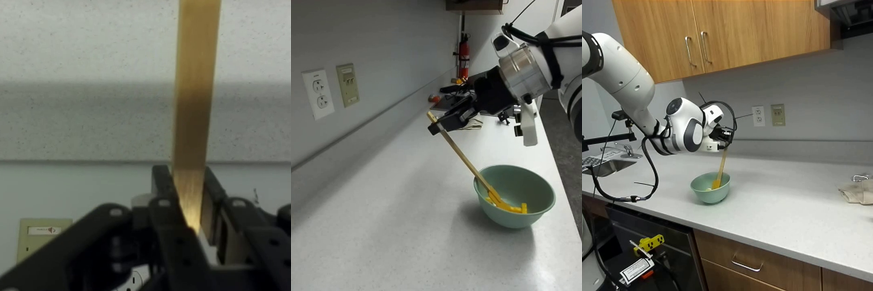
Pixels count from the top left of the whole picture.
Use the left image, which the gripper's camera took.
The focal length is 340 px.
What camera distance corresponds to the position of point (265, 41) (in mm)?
387

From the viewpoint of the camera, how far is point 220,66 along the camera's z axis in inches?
17.03

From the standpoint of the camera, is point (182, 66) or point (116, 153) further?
point (116, 153)

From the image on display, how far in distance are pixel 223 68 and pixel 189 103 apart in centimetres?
32.8

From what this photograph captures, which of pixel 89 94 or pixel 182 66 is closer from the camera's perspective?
pixel 182 66

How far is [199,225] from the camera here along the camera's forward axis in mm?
154

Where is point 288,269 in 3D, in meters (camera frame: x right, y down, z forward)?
(0.035, 0.031, 0.090)

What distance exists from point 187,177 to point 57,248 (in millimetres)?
67

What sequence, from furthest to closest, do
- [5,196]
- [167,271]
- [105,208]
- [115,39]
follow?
[5,196]
[115,39]
[105,208]
[167,271]

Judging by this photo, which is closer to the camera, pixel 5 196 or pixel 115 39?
pixel 115 39

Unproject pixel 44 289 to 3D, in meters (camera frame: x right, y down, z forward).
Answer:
(-0.026, 0.036, 0.085)

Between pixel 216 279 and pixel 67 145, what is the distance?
1.374ft

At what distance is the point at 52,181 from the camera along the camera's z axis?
0.48 meters

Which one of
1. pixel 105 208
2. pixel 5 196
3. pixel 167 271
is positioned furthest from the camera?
pixel 5 196

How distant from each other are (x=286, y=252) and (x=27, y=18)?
0.33 m

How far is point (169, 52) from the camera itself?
1.316ft

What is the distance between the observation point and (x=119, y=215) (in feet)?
0.39

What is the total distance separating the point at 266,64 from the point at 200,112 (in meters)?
0.34

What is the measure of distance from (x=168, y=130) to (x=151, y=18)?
188 mm

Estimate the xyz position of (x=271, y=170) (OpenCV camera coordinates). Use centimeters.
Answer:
(17.9, 3.6, 51.0)

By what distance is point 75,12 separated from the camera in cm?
32.9

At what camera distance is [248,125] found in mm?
502

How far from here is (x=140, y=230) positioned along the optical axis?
12.1cm
